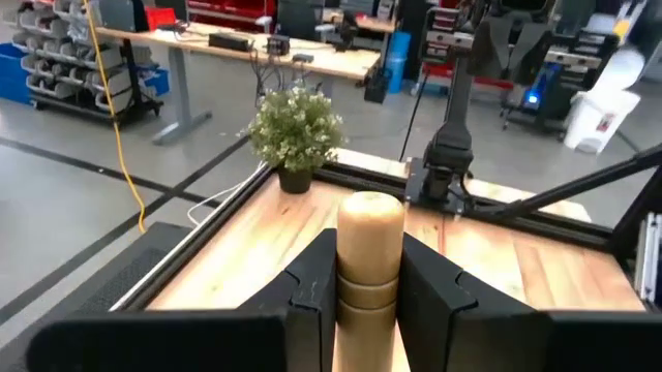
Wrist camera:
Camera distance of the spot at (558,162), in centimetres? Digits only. 309.5
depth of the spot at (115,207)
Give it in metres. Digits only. 1.916
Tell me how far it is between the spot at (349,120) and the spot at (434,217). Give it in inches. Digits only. 109.1
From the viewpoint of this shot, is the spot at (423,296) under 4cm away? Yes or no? no
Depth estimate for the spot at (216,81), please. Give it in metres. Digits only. 3.953
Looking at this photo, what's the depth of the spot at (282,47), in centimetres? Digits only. 206.8
